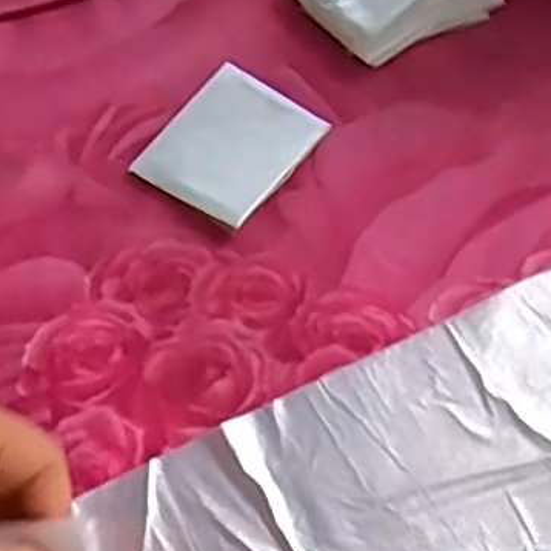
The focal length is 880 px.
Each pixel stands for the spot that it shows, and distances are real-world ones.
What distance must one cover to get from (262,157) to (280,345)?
0.095 metres

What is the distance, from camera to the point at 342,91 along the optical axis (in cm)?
45.3

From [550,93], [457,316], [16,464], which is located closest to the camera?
[16,464]

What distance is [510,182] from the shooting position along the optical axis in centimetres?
43.1

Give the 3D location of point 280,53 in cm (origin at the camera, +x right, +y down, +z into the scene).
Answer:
(0.3, -11.7, 46.1)

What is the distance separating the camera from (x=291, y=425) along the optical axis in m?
0.370

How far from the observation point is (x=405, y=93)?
17.82 inches

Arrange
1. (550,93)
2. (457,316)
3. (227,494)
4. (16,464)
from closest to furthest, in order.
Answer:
(16,464), (227,494), (457,316), (550,93)

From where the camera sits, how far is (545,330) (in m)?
0.395

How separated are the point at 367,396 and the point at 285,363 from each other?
3.9 cm

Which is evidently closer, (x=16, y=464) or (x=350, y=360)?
(x=16, y=464)

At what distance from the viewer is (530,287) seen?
405mm

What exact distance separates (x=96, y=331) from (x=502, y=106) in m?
0.235

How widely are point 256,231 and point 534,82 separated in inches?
6.84

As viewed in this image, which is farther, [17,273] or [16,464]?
[17,273]

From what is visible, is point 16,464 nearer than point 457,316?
Yes

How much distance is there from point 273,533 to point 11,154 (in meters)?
0.215

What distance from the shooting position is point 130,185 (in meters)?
0.424

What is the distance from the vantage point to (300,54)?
46.3 centimetres

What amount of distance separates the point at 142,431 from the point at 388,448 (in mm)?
103

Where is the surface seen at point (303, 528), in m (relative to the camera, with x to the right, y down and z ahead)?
(0.011, 0.101, 0.351)

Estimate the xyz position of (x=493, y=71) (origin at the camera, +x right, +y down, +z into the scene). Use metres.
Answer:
(0.115, -0.108, 0.460)

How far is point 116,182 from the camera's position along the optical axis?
1.393ft
